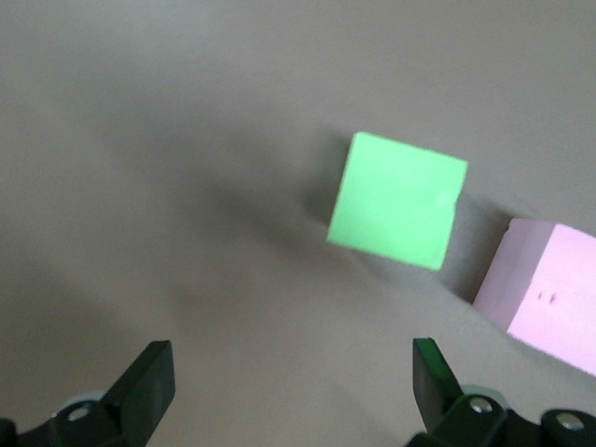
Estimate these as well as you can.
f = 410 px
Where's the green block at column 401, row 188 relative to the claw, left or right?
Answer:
Right for the green block at column 401, row 188.
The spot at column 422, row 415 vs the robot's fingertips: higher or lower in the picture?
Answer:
In the picture, the spot at column 422, row 415 appears lower than the robot's fingertips.
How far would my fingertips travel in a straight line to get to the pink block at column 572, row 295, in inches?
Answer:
It measures 5.6 in.
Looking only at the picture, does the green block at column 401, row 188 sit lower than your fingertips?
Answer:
No.
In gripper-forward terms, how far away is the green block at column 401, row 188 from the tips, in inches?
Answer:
Around 1.9 in to go.
